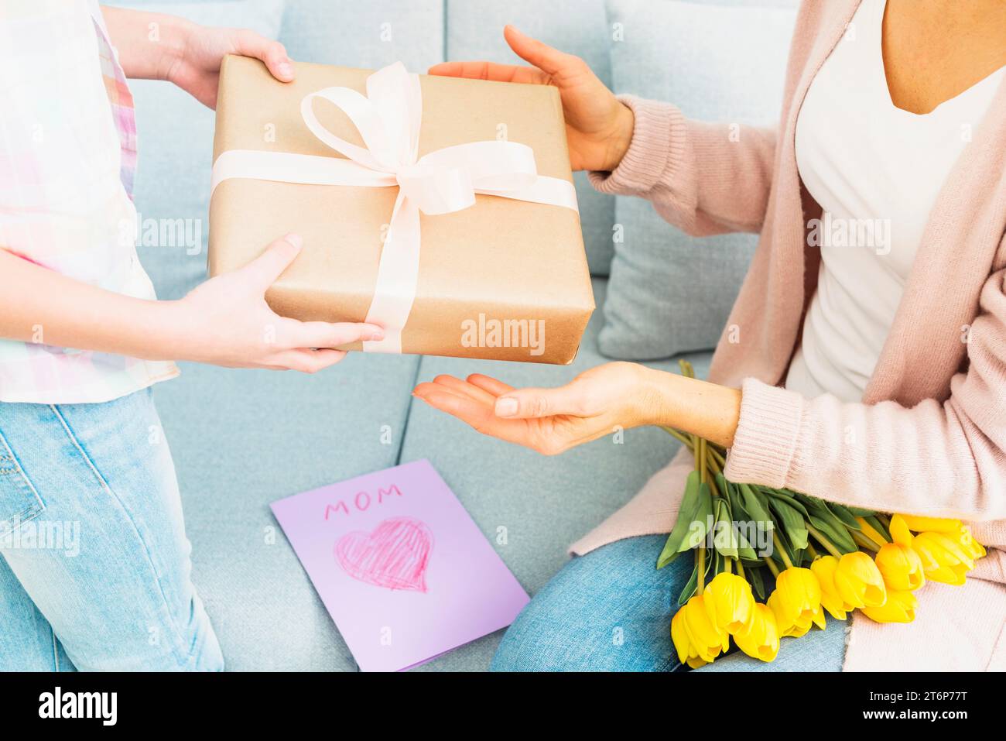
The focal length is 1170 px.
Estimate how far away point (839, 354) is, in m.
1.028
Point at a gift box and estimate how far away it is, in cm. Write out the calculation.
Location: (405, 207)
Edge pixels: (218, 129), (590, 283)
Apparent size = √((590 − 218)² + (283 − 129)²) = 403 px
Physical size ≈ 29.7 cm
Distance = focal length × physical size / apparent size = 1170 × 29.7 / 403 = 86.2 cm
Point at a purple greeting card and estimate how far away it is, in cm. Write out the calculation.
Location: (399, 565)
Edge pixels: (289, 496), (498, 629)
Apparent size = √((498 − 289)² + (629 − 496)²) = 248 px
Physical size ≈ 23.3 cm
Distance = focal length × physical size / apparent size = 1170 × 23.3 / 248 = 109.9 cm
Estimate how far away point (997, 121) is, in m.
0.882
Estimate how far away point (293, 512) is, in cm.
113.2
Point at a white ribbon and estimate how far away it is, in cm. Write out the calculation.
Location: (401, 170)
Edge pixels: (225, 152), (576, 210)
Apparent size = √((576 − 225)² + (210 − 152)²) = 356 px
Physical size ≈ 26.3 cm
Distance = focal length × physical size / apparent size = 1170 × 26.3 / 356 = 86.4 cm
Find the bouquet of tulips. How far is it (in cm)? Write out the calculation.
Location: (793, 560)
Edge pixels: (657, 560), (983, 555)
Apparent size = √((983 − 657)² + (560 − 555)²) = 326 px
Physical size ≈ 25.7 cm
Distance = focal length × physical size / apparent size = 1170 × 25.7 / 326 = 92.2 cm
